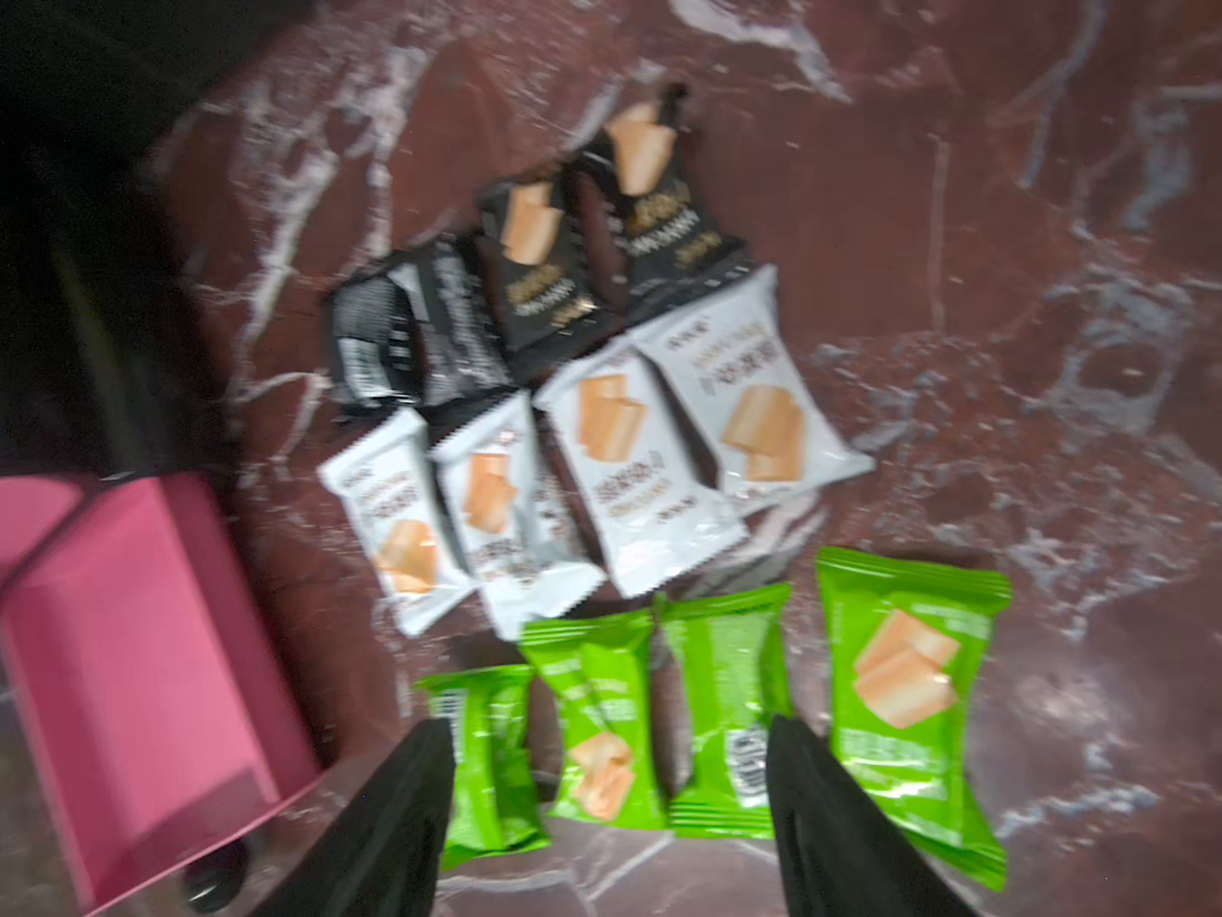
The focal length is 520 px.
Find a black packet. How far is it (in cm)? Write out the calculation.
Position in the image: (687, 259)
Edges: (620, 114), (692, 300)
Apparent size = sqrt((692 - 620)**2 + (300 - 114)**2) = 199 px
True size ~ 6.8 cm
Depth = focal length * true size / apparent size = 520 * 6.8 / 199 = 17.8 cm
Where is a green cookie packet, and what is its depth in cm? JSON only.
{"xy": [590, 657], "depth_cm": 19.6}
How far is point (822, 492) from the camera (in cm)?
18.7
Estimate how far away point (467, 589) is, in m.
0.233
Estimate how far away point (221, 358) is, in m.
0.309
